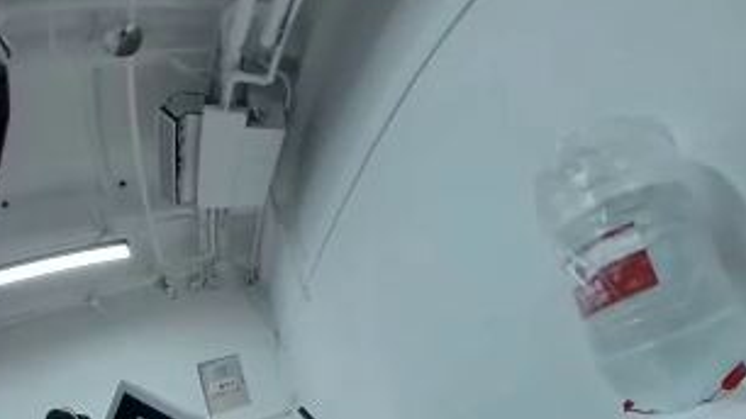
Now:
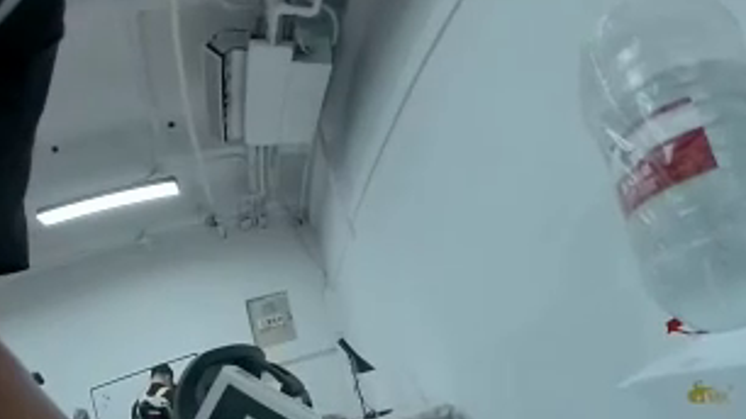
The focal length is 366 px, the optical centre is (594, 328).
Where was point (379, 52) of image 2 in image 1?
[332, 120]
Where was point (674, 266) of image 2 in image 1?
[624, 365]
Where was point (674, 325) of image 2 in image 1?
[628, 405]
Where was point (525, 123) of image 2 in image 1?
[481, 207]
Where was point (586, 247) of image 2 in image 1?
[544, 325]
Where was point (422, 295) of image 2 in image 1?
[383, 364]
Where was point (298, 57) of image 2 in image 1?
[252, 122]
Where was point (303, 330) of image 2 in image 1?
[257, 394]
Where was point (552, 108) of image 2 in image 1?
[506, 196]
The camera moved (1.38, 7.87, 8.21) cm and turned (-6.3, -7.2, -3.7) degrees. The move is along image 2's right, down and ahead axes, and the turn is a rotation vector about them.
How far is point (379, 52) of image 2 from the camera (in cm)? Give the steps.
In image 1: (332, 120)
Lens distortion: too large to triangulate
Depth: about 140.9 cm
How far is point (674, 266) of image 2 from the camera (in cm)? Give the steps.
In image 1: (624, 365)
Lens distortion: small
Corrected for the turn = (624, 365) rotated by (6.3, 7.2, 3.7) degrees = (670, 328)
Shift in y = 328 - 266 = 62 px
Pixels from centre = 328 - 328 = 0 px
Depth = (focal length * move down - pixels from centre * move ahead) / shift = (366 * 7.87 - 0 * 8.21) / 62 = (2880.42 - 0) / 62 = 2880.42 / 62 = 46.5 cm
